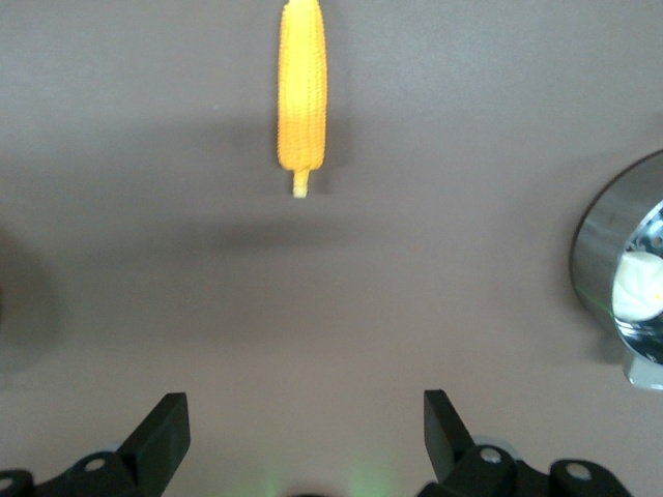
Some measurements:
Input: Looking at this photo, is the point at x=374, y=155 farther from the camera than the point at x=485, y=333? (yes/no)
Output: No.
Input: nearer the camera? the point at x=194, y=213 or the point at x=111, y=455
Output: The point at x=111, y=455.
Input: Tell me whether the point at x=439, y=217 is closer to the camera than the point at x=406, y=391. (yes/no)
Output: Yes.
